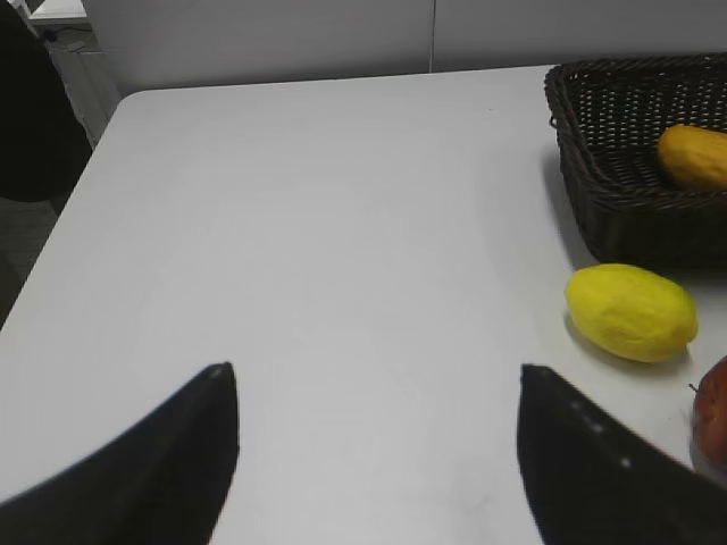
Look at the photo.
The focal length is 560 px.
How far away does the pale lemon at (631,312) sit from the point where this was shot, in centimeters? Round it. 37 centimeters
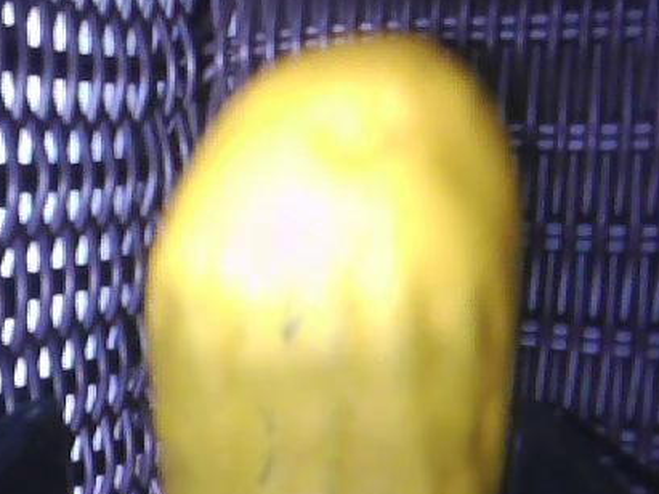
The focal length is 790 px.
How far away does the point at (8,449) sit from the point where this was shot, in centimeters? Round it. 10 centimeters
